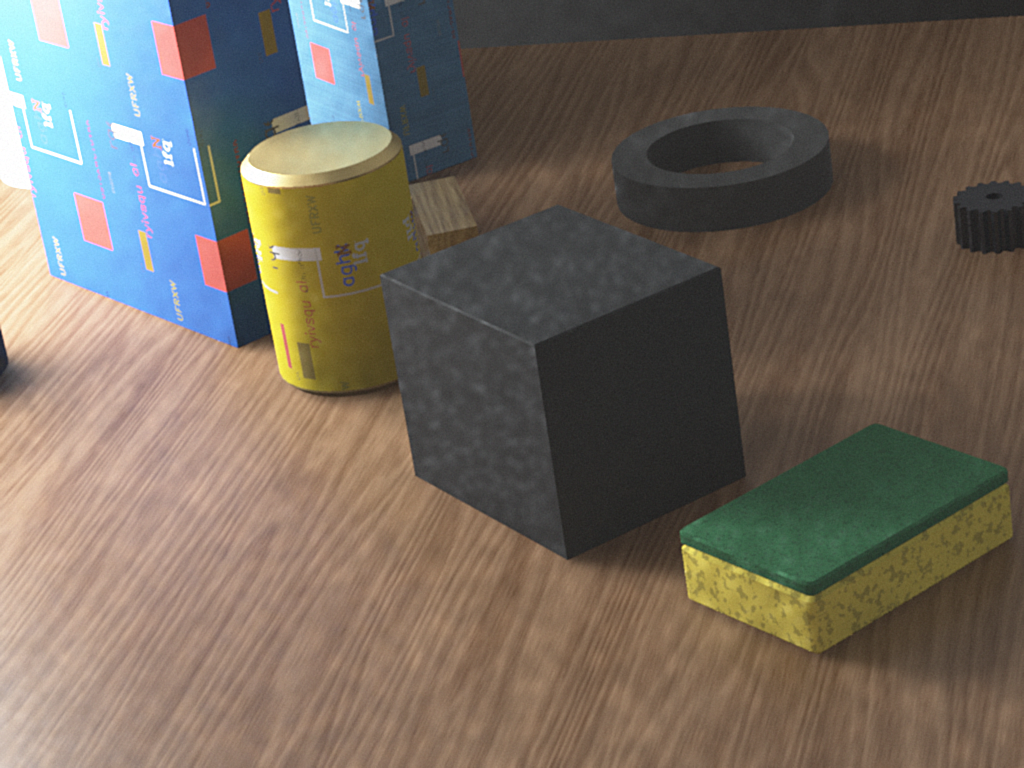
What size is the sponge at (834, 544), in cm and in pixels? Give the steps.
True size ≈ 12.0 cm
Edges: (716, 609), (987, 461)
Size in the image = sqrt((987 - 716)^2 + (609 - 461)^2) = 309 px
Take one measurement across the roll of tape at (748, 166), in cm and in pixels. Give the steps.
True size ≈ 11.0 cm
Edges: (614, 181), (830, 157)
Size in the image = sqrt((830 - 614)^2 + (181 - 157)^2) = 217 px
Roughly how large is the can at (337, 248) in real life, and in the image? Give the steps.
True size ≈ 12.6 cm
Edges: (315, 124), (364, 393)
Size in the image = sqrt((364 - 315)^2 + (393 - 124)^2) = 273 px
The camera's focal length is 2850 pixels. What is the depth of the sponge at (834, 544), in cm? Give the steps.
Depth = focal length * true size / size in the image = 2850 * 12.0 / 309 = 110.7 cm
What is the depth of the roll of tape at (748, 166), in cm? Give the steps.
Depth = focal length * true size / size in the image = 2850 * 11.0 / 217 = 144.5 cm
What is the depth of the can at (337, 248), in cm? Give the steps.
Depth = focal length * true size / size in the image = 2850 * 12.6 / 273 = 131.5 cm
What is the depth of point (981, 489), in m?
1.08
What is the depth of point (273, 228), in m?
1.28
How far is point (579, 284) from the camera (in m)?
1.14
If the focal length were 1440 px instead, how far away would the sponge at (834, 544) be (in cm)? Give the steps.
Depth = focal length * true size / size in the image = 1440 * 12.0 / 309 = 55.9 cm
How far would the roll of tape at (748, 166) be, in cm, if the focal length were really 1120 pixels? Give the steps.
Depth = focal length * true size / size in the image = 1120 * 11.0 / 217 = 56.8 cm
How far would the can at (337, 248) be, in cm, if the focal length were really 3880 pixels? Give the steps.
Depth = focal length * true size / size in the image = 3880 * 12.6 / 273 = 179.1 cm
